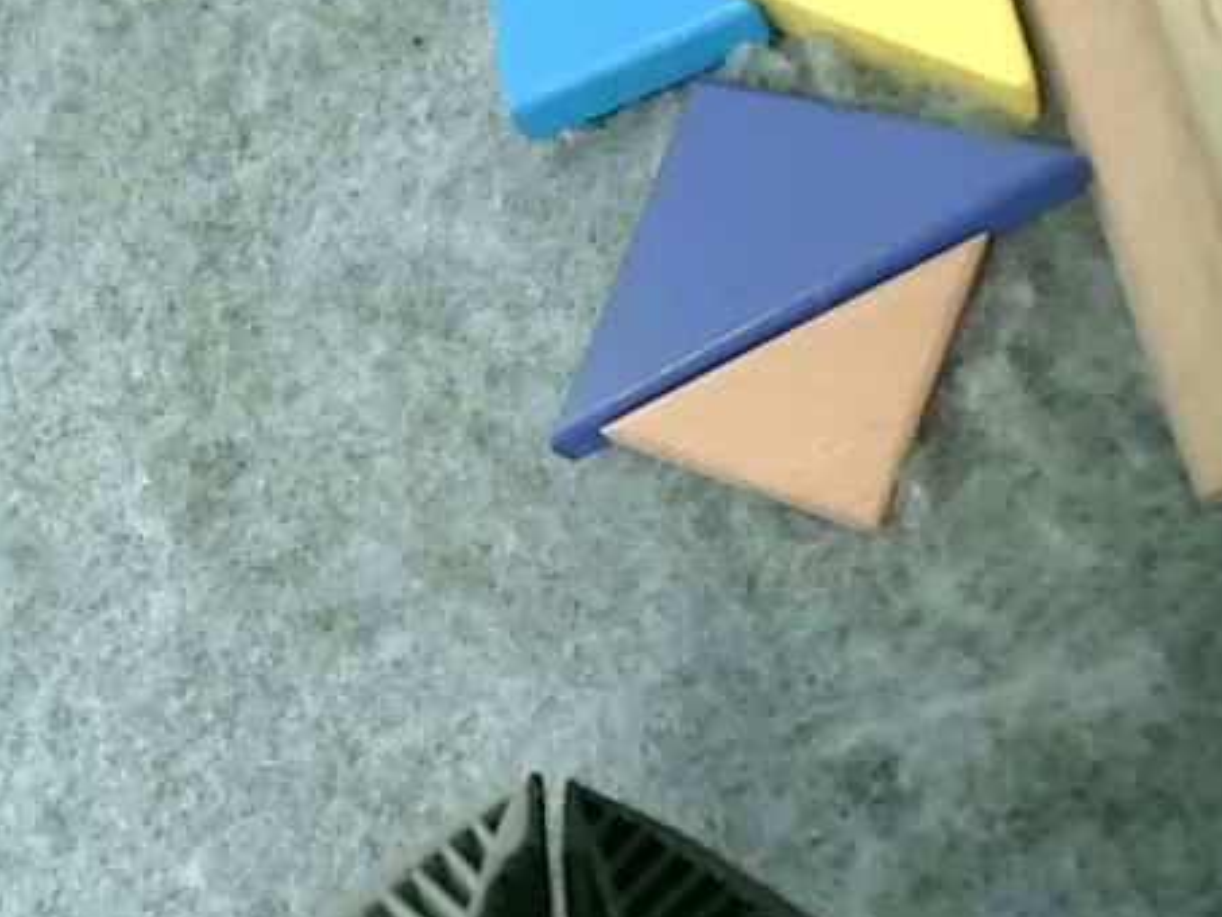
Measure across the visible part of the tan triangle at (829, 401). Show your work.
Real span: about 2.4 cm
Opposite edges: (792, 329), (886, 514)
Apparent span = sqrt((886 - 792)^2 + (514 - 329)^2) = 208 px
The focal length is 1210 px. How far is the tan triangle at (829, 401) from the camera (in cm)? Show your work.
Distance = focal length * real span / apparent span = 1210 * 2.4 / 208 = 14.0 cm
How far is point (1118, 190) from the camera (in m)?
0.13
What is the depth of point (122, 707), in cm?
18.1
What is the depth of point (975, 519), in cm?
13.6
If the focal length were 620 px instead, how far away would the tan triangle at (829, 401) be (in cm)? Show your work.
Distance = focal length * real span / apparent span = 620 * 2.4 / 208 = 7.2 cm
